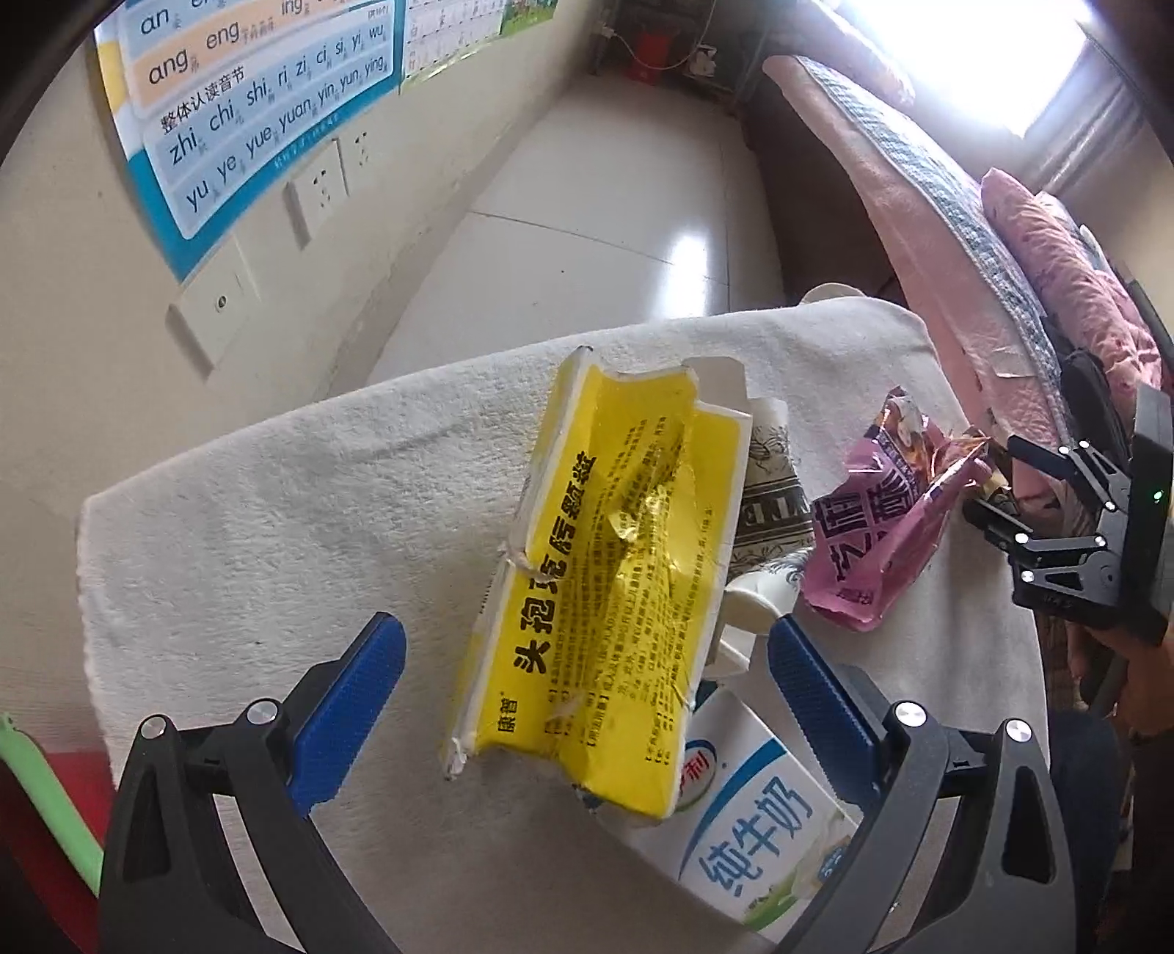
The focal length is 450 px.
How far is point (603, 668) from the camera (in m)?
0.09
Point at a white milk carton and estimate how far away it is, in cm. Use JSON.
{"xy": [748, 829], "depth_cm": 9.6}
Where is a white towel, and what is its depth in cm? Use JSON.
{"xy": [256, 514], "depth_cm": 13.0}
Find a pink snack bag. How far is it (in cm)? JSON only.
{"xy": [880, 528], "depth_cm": 14.0}
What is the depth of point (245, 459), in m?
0.13
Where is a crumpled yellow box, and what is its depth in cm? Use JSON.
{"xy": [610, 588], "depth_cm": 9.8}
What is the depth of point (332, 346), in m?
0.51
